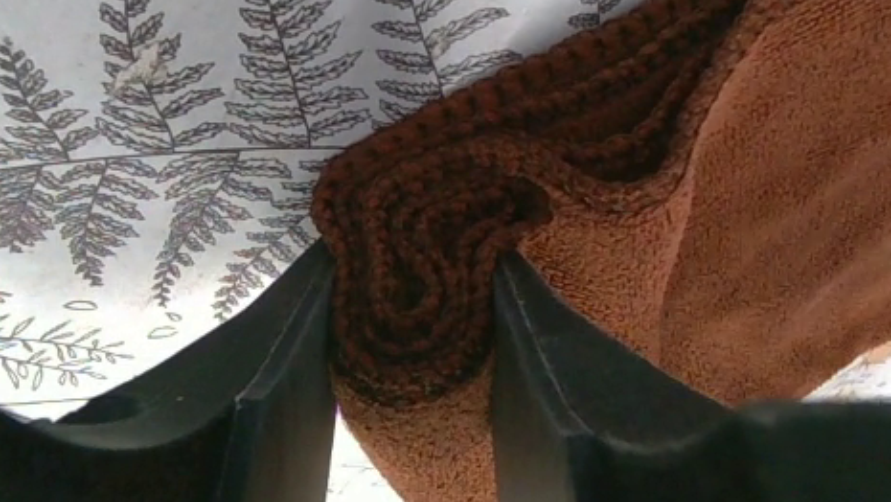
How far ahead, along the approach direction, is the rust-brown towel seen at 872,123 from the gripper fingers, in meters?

0.029m.

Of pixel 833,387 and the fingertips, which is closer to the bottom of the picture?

Pixel 833,387.

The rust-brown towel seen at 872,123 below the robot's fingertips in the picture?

No.

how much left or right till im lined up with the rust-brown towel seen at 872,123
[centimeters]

Right by 9.2cm.

